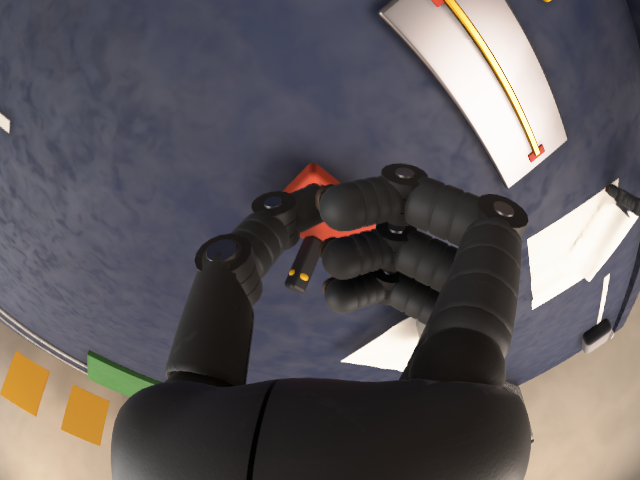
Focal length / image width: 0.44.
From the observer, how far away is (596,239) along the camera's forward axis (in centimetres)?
31.5

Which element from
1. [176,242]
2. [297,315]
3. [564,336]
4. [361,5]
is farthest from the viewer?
[564,336]

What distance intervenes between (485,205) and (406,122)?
173 millimetres

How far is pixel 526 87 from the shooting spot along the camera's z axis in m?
0.172

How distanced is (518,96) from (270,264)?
0.249 m

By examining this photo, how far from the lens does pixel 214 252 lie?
0.091 metres

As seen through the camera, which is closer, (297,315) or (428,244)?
(428,244)

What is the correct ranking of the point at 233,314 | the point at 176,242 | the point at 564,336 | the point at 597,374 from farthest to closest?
the point at 597,374
the point at 564,336
the point at 176,242
the point at 233,314

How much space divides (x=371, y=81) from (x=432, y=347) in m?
0.208

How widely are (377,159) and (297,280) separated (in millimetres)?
128

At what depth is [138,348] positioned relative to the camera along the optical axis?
20.95 inches

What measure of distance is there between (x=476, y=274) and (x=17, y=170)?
0.479 metres

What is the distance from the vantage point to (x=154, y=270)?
339 mm

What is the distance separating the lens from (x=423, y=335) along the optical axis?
0.073 m

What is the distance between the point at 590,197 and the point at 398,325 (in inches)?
14.10

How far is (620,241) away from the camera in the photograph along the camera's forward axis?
0.331 m

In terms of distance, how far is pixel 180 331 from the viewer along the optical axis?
0.226 ft

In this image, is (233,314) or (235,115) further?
(235,115)

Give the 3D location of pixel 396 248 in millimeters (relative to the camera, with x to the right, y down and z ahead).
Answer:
(28, 3, 99)

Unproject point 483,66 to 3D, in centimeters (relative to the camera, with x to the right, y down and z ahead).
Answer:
(13.1, -13.9, 16.6)

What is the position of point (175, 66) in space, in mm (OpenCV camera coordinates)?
(-117, -140, 174)

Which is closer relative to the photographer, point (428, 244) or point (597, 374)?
point (428, 244)

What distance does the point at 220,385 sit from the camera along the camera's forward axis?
60 mm
